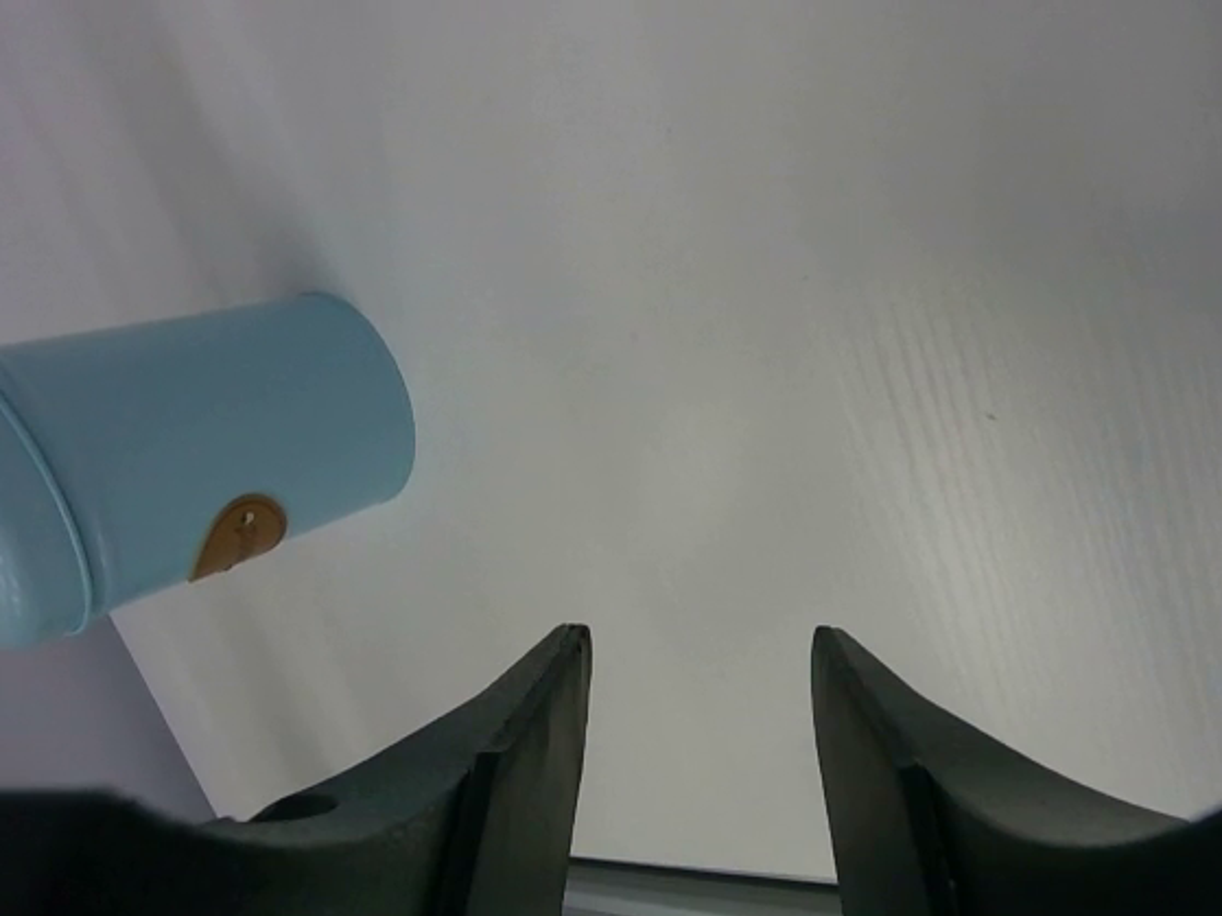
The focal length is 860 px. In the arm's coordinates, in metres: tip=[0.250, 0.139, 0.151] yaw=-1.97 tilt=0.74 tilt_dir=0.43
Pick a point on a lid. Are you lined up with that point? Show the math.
Lid: pixel (47, 584)
Spot straight below the gripper: (964, 447)
Gap right in the picture ≈ -0.249 m
Gap up in the picture ≈ -0.045 m
Picture right, in the arm's axes = (cos(yaw), sin(yaw)) = (cos(-1.97), sin(-1.97)) = (-0.389, -0.921)
Picture up, in the arm's axes = (-sin(yaw), cos(yaw)) = (0.921, -0.389)
Move = gap right × picture right + gap up × picture up = -0.249 × (-0.389, -0.921) + (-0.045) × (0.921, -0.389) = (0.055, 0.247) m
Target = tip + move = (0.250, 0.139) + (0.055, 0.247) = (0.305, 0.386) m
Distance to move = √(0.055² + 0.247²) = 0.253 m
Lined up (within 0.02 m)? 0.253 ≥ 0.02, so no
